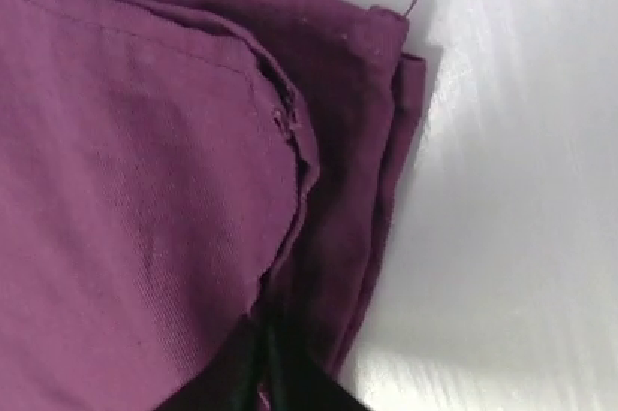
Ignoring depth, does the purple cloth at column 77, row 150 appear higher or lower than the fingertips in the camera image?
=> In the camera image, the purple cloth at column 77, row 150 appears higher than the fingertips.
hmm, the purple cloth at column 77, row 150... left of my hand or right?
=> Left, judging by the image.
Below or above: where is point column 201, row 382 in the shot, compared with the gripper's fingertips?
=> Point column 201, row 382 appears below the gripper's fingertips in the shot.
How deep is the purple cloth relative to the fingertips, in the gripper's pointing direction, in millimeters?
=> 37 millimeters from the fingertips.
